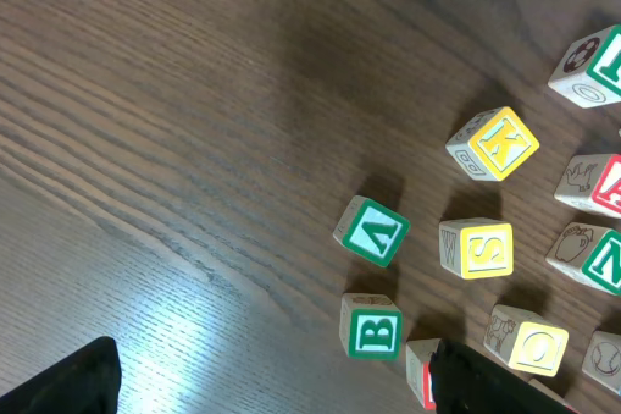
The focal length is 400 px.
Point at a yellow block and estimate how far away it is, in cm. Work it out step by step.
Position in the image: (542, 340)
Opposite edges: (515, 343), (563, 355)
Size in pixels = √((563 − 515)² + (355 − 343)²) = 49 px
True size ≈ 3.0 cm
Distance = focal length × true size / size in pixels = 400 × 3.0 / 49 = 24.5 cm
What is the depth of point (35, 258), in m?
0.255
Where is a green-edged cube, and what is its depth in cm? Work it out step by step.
Position in the image: (371, 230)
Opposite edges: (358, 253), (384, 207)
Size in pixels = √((384 − 358)² + (253 − 207)²) = 53 px
True size ≈ 2.9 cm
Distance = focal length × true size / size in pixels = 400 × 2.9 / 53 = 21.9 cm
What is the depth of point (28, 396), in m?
0.065
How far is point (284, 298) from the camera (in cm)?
25.9
